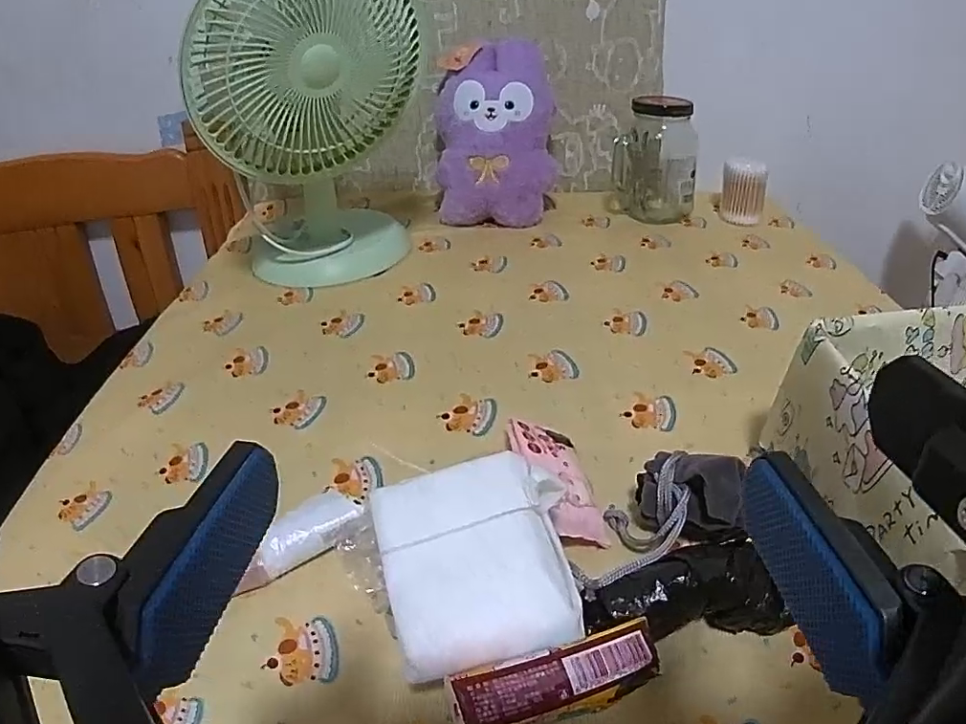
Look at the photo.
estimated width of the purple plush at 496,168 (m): 0.12
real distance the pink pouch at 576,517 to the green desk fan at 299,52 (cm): 38
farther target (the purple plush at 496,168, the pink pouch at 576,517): purple plush
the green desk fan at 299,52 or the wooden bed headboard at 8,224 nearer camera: green desk fan
